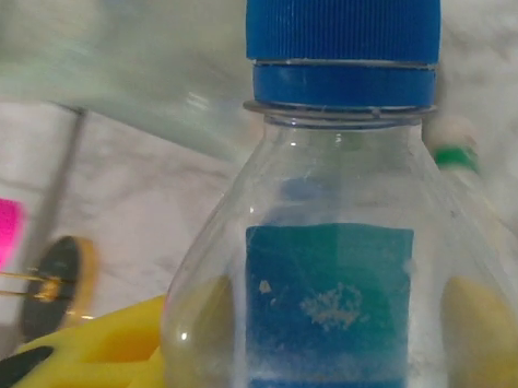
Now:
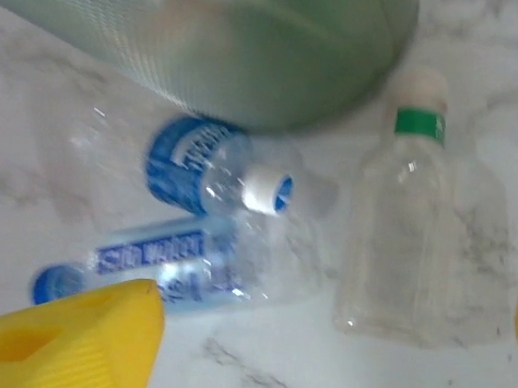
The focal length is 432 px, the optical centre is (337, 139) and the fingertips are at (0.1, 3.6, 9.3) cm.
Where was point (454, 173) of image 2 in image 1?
[492, 191]
